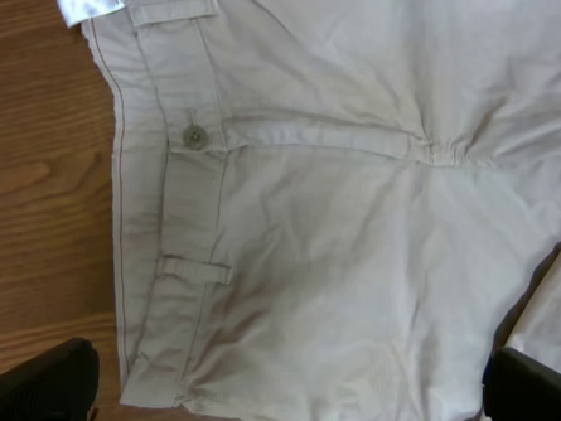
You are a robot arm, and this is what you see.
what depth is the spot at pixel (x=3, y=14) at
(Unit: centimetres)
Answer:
Roughly 28.9 centimetres from the viewpoint.
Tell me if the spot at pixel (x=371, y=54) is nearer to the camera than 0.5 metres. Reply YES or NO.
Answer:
YES
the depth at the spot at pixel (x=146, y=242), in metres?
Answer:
It's 0.319 metres away.
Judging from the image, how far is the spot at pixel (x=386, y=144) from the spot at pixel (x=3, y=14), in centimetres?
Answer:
Looks like 28.8 centimetres.
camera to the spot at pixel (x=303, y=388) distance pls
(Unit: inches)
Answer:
The camera is 13.6 inches from the spot at pixel (x=303, y=388).
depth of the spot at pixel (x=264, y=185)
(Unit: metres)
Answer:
0.316 metres, roughly.
